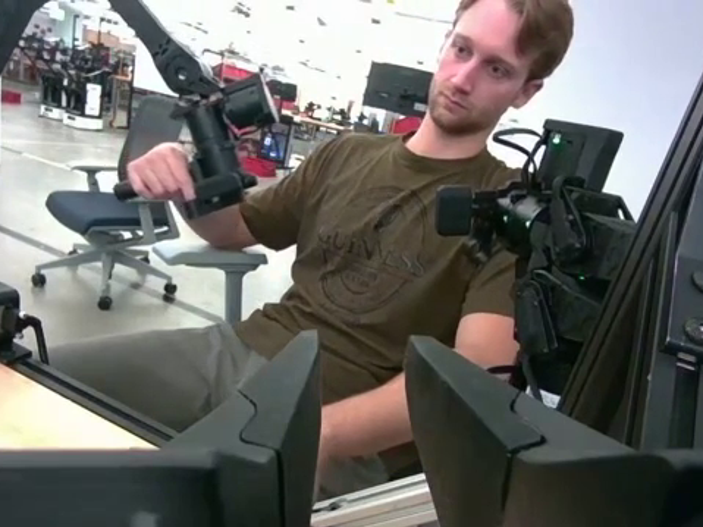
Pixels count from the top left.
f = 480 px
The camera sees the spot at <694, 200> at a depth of 17.5 cm.
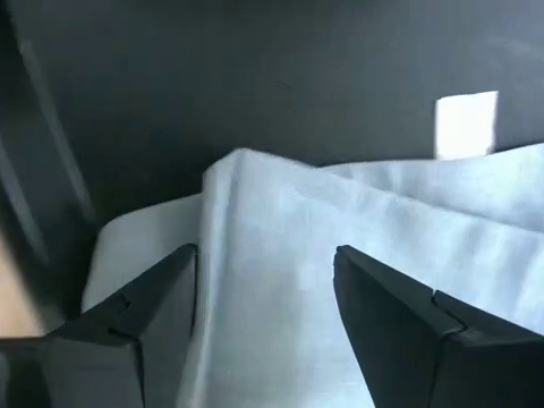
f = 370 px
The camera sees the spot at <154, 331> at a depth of 6.3 cm.
